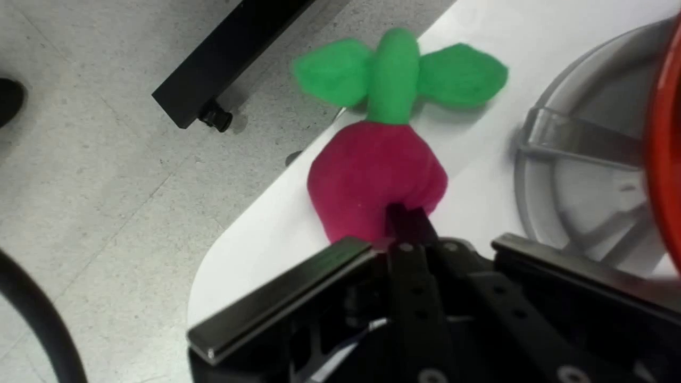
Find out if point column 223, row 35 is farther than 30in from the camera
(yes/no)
no
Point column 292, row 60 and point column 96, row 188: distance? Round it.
16in
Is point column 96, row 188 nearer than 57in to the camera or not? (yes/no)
yes
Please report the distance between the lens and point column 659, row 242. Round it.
6in
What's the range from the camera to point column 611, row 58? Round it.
7in
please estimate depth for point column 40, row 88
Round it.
28in
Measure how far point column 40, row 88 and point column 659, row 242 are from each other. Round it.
35in
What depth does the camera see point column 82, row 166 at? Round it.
28in
